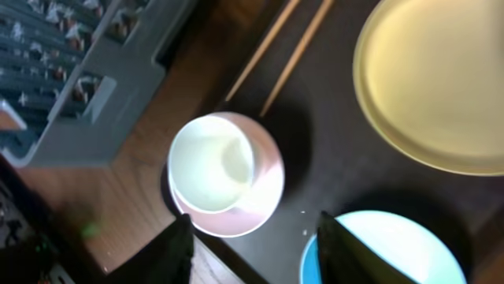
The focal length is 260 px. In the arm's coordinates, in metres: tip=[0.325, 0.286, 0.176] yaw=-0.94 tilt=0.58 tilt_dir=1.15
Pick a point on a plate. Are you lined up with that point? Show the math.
Plate: at (429, 58)
Going straight down, the gripper lands at: (303, 185)
Error right in the image ≈ 0.115 m
Error up in the image ≈ 0.119 m
Image right, in the arm's axes = (cos(yaw), sin(yaw)) = (cos(-0.94), sin(-0.94)) = (0.590, -0.808)
Image up, in the arm's axes = (-sin(yaw), cos(yaw)) = (0.808, 0.590)
Move = error right × image right + error up × image up = 0.115 × (0.590, -0.808) + 0.119 × (0.808, 0.590) = (0.164, -0.023) m
Target = tip + move = (0.325, 0.286) + (0.164, -0.023) = (0.489, 0.263) m
Length of the move = √(0.164² + (-0.023)²) = 0.166 m
Lined up (within 0.02 m)? 0.166 ≥ 0.02, so no
